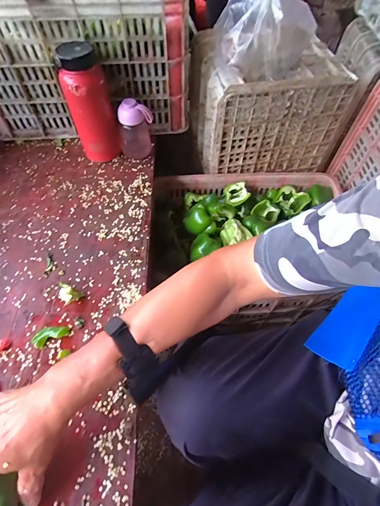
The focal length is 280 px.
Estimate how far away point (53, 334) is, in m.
0.457
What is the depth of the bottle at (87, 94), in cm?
61.7
